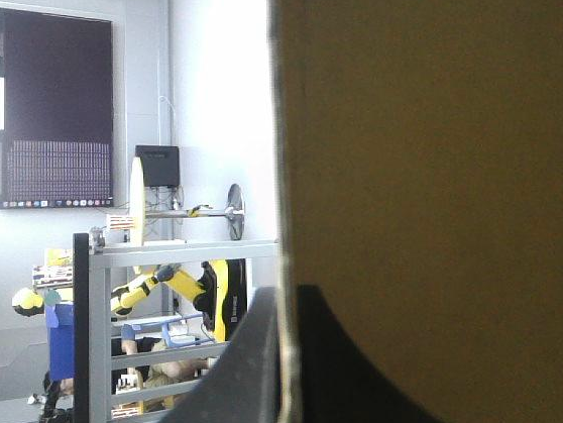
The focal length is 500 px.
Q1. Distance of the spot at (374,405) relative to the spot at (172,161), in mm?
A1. 5472

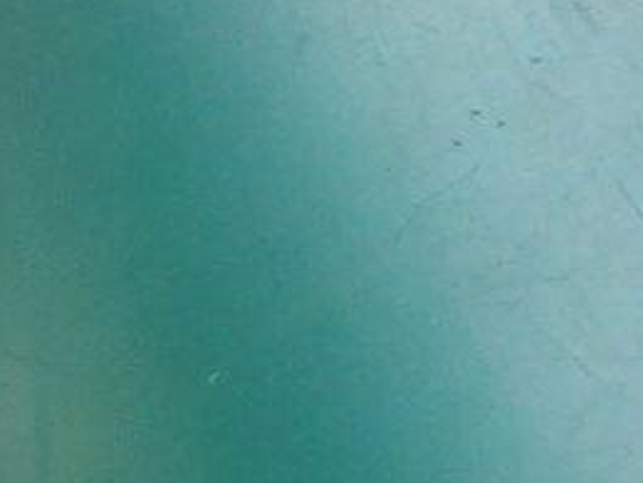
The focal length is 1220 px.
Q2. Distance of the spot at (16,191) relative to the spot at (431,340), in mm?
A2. 177

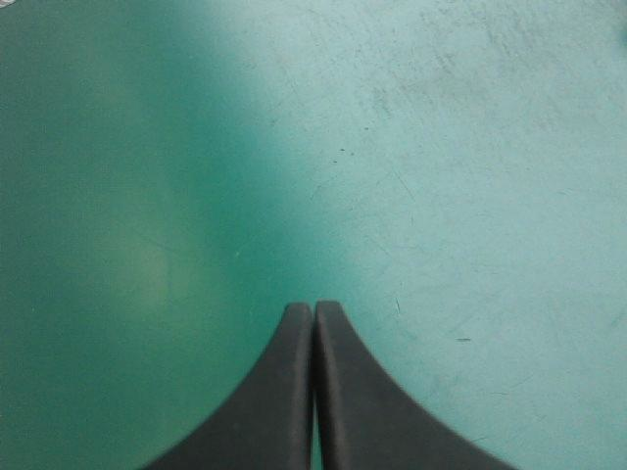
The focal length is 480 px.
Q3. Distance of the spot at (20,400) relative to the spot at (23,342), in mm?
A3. 49

